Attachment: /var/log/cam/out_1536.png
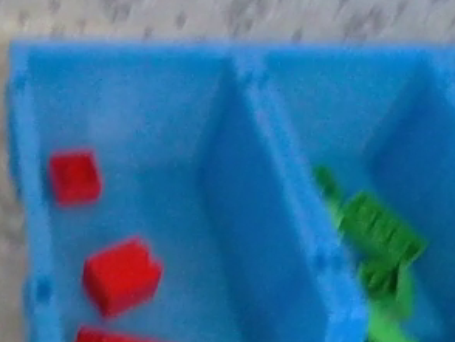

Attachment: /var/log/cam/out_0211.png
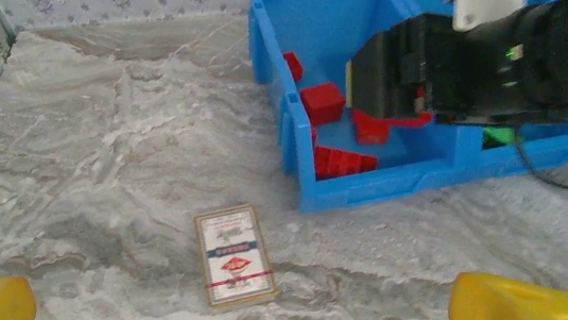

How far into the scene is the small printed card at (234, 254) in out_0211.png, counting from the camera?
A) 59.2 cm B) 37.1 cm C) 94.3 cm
B) 37.1 cm
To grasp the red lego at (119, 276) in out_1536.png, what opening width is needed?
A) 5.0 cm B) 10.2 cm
A) 5.0 cm
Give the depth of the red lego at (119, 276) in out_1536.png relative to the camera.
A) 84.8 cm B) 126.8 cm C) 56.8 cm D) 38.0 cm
D) 38.0 cm
